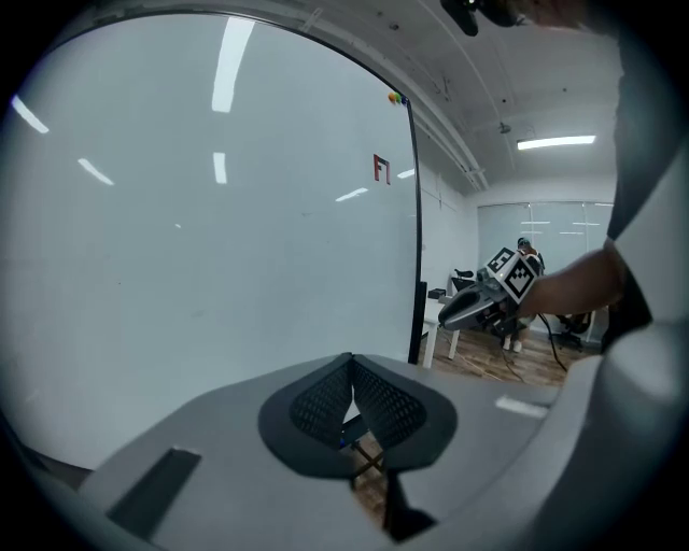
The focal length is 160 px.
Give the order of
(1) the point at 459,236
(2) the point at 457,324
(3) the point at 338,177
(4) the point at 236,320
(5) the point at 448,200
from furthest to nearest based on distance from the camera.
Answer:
1. (1) the point at 459,236
2. (5) the point at 448,200
3. (2) the point at 457,324
4. (3) the point at 338,177
5. (4) the point at 236,320

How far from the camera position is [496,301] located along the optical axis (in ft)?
0.715

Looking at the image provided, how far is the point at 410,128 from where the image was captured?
35.1 cm

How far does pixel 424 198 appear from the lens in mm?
1983

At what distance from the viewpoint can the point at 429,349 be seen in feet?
3.989

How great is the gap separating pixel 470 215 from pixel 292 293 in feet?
13.029

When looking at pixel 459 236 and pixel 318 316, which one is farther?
pixel 459 236

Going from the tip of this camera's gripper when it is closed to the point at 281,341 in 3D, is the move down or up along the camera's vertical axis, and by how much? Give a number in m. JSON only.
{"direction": "down", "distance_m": 0.039}

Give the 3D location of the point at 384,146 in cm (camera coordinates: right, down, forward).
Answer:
(8.3, -27.8, 29.4)

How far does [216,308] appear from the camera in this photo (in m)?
0.155

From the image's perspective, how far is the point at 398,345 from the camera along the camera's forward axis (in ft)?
1.262

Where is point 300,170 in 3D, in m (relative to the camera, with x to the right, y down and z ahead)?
(-0.063, -0.145, 0.199)

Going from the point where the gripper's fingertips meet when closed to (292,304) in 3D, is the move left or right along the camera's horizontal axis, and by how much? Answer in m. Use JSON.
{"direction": "left", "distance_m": 0.081}

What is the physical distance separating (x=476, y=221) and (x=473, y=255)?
0.730 m

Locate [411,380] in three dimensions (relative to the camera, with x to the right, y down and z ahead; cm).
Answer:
(3.3, 5.4, 7.0)

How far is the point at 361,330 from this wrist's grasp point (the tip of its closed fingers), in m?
0.195

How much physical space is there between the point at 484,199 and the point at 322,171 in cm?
398.4

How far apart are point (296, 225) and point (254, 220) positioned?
0.177 ft

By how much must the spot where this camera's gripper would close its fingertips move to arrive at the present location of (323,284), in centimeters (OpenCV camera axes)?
(-4.2, -3.8, 12.9)

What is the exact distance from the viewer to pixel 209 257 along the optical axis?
0.147m

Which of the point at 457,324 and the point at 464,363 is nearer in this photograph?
the point at 457,324

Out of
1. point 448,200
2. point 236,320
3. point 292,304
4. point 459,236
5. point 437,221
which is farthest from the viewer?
point 459,236

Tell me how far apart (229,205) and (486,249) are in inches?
154.54

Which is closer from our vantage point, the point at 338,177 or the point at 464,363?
the point at 338,177

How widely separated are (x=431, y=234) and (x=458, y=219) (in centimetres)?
121.4

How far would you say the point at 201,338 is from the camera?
14.4 cm

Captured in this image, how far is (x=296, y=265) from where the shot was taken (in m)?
0.211
